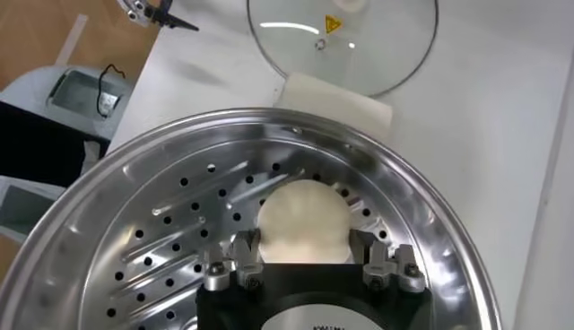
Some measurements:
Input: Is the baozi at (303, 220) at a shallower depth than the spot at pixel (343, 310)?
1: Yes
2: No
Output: 2
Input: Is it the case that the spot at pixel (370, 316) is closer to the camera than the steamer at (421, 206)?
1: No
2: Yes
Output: 2
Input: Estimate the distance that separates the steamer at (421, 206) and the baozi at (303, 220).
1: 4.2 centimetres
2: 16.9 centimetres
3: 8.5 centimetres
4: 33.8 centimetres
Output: 3
